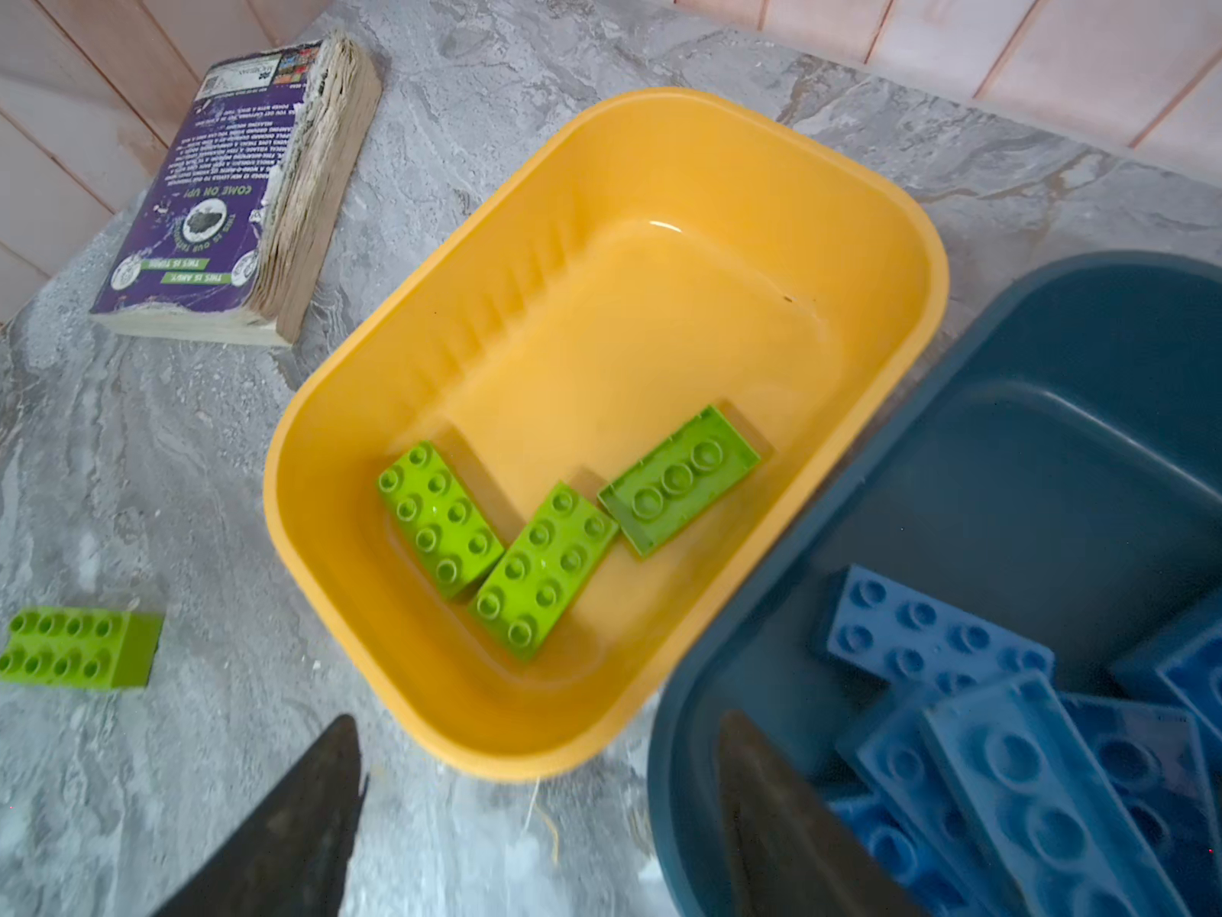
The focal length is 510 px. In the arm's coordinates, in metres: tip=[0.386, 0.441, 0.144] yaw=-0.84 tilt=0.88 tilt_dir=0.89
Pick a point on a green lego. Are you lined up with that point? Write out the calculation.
Green lego: pixel (559, 549)
Spot straight below the gripper: (573, 715)
Error right in the image ≈ -0.007 m
Error up in the image ≈ 0.055 m
Image right, in the arm's axes = (cos(yaw), sin(yaw)) = (cos(-0.84), sin(-0.84)) = (0.667, -0.745)
Image up, in the arm's axes = (-sin(yaw), cos(yaw)) = (0.745, 0.667)
Move = error right * image right + error up * image up = -0.007 * (0.667, -0.745) + 0.055 * (0.745, 0.667) = (0.036, 0.042) m
Goal = tip + move = (0.386, 0.441) + (0.036, 0.042) = (0.422, 0.483) m
Distance to move = sqrt(0.036^2 + 0.042^2) = 0.055 m
Lined up (within 0.02 m)? 0.055 >= 0.02, so no
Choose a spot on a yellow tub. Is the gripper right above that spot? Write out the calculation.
Yellow tub: pixel (691, 262)
Spot straight below the gripper: (573, 715)
Error right in the image ≈ 0.062 m
Error up in the image ≈ 0.192 m
Image right, in the arm's axes = (cos(yaw), sin(yaw)) = (cos(-0.84), sin(-0.84)) = (0.667, -0.745)
Image up, in the arm's axes = (-sin(yaw), cos(yaw)) = (0.745, 0.667)
Move = error right * image right + error up * image up = 0.062 * (0.667, -0.745) + 0.192 * (0.745, 0.667) = (0.184, 0.082) m
Goal = tip + move = (0.386, 0.441) + (0.184, 0.082) = (0.570, 0.523) m
Distance to move = sqrt(0.184^2 + 0.082^2) = 0.201 m
Lined up (within 0.02 m)? 0.201 >= 0.02, so no
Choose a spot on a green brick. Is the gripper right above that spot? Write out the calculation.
Green brick: pixel (706, 456)
Spot straight below the gripper: (573, 715)
Error right in the image ≈ 0.056 m
Error up in the image ≈ 0.091 m
Image right, in the arm's axes = (cos(yaw), sin(yaw)) = (cos(-0.84), sin(-0.84)) = (0.667, -0.745)
Image up, in the arm's axes = (-sin(yaw), cos(yaw)) = (0.745, 0.667)
Move = error right * image right + error up * image up = 0.056 * (0.667, -0.745) + 0.091 * (0.745, 0.667) = (0.105, 0.019) m
Goal = tip + move = (0.386, 0.441) + (0.105, 0.019) = (0.491, 0.460) m
Distance to move = sqrt(0.105^2 + 0.019^2) = 0.107 m
Lined up (within 0.02 m)? 0.107 >= 0.02, so no
